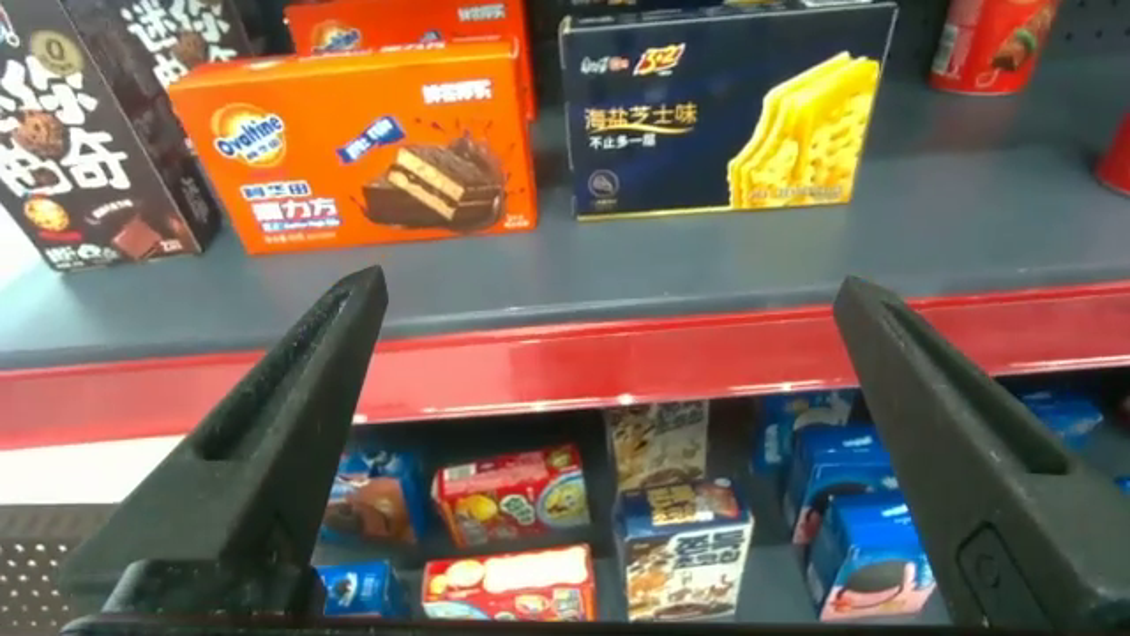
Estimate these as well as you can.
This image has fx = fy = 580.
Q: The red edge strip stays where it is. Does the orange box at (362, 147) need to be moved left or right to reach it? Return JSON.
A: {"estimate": "right"}
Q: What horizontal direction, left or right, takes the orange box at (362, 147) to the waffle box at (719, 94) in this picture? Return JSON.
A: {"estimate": "right"}
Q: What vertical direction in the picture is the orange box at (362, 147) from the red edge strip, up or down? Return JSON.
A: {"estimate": "up"}
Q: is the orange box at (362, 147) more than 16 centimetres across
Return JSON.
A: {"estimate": false}
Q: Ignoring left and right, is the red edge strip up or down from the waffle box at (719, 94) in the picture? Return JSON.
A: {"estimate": "down"}
